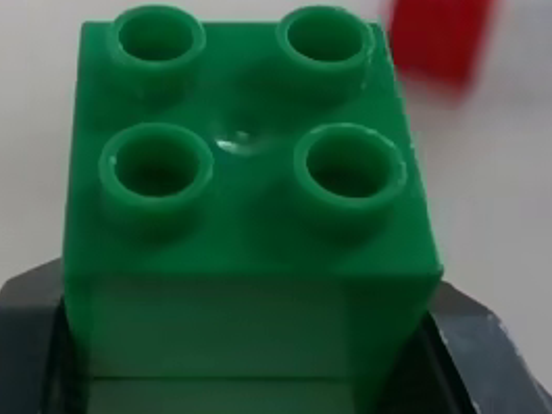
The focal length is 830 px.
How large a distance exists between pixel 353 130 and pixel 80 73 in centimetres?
2.9

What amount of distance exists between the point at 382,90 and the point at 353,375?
0.03m

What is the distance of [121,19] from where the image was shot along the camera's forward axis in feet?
0.27

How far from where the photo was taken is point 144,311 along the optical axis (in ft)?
0.24

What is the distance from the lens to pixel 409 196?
0.08 m

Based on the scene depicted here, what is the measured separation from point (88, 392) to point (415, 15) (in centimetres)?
22.0

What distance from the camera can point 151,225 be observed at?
6.9 centimetres

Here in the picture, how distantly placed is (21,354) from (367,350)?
3.2cm

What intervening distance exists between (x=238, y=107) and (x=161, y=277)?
0.02 m

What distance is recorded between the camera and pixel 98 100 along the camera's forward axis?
0.264 feet

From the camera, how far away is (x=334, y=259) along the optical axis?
71mm

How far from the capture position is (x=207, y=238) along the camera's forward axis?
0.234ft

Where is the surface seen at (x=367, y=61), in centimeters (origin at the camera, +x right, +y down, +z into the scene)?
(0.9, -1.4, 8.2)

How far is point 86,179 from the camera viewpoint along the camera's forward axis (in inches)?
2.93

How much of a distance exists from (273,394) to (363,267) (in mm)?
21

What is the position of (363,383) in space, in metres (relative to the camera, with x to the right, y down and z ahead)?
(0.009, 0.018, 0.084)

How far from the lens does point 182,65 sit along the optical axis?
0.258ft

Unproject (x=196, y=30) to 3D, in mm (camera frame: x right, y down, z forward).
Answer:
(-8, -18, 83)
